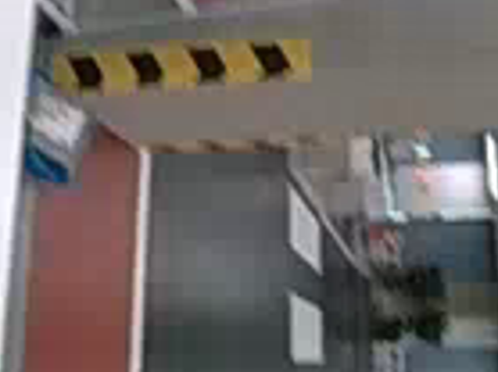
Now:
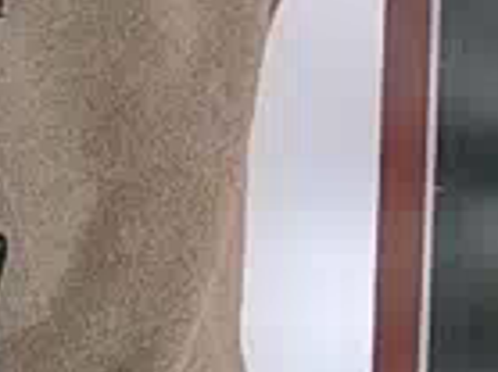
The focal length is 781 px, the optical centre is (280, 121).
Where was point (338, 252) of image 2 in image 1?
out of view
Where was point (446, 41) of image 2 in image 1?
[153, 249]
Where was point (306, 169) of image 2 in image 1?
out of view
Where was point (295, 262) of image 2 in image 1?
out of view
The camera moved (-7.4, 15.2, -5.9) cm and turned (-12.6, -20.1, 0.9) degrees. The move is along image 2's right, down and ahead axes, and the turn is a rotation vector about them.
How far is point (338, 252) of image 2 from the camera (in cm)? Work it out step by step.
Same point in image 1: out of view, so can't triangulate
Depth ≈ 56.6 cm
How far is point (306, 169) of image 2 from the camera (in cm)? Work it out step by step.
Same point in image 1: out of view, so can't triangulate
Depth ≈ 53.1 cm
